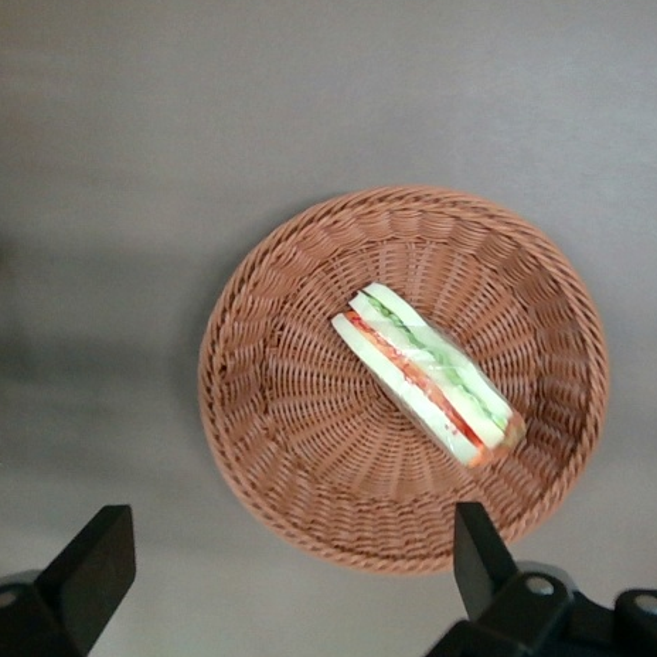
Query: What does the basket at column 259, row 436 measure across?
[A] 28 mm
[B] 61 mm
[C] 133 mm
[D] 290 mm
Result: D
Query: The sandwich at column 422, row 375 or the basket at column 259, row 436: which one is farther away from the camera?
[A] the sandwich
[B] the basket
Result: B
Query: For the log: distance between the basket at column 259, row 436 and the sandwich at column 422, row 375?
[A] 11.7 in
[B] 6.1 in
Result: B
